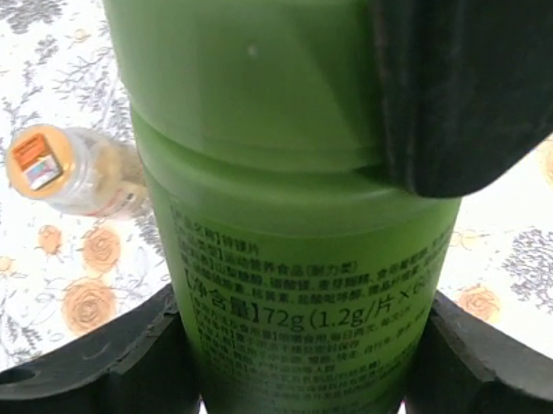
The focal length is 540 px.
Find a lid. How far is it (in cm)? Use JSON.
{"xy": [40, 155], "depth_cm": 27.0}
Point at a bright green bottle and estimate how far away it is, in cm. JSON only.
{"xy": [305, 261], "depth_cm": 7.0}
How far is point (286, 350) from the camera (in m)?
0.084
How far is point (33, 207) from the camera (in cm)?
37.3
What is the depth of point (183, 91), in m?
0.057
